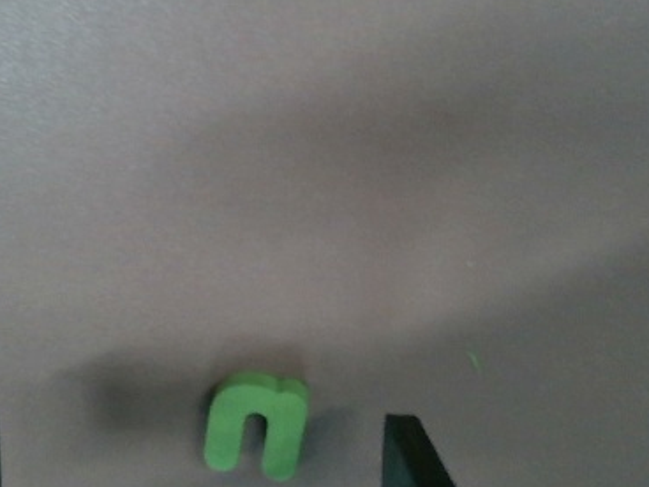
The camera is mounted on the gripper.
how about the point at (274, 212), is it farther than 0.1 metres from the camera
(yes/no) yes
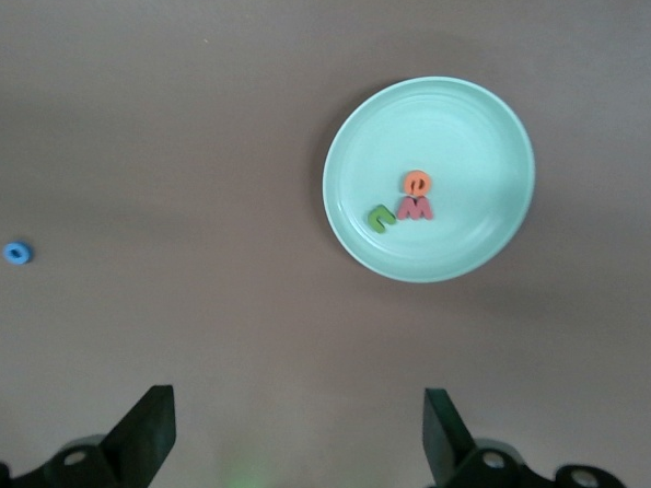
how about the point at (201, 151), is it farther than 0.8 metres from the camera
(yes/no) no
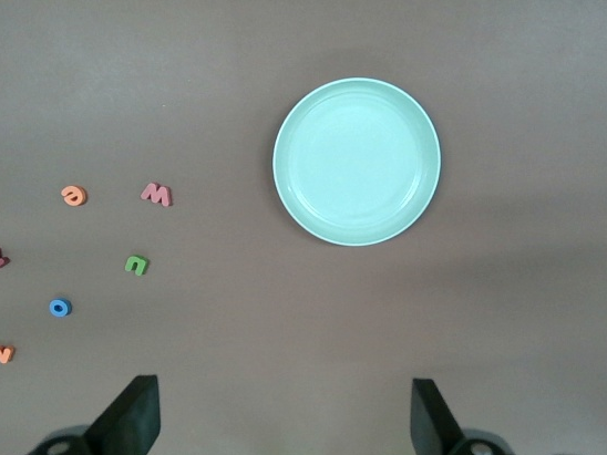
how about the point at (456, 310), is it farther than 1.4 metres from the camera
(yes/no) no
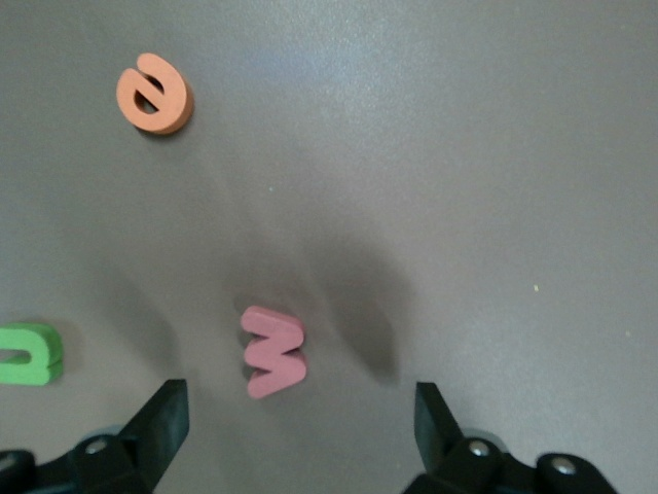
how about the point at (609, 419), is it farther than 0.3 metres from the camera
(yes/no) no
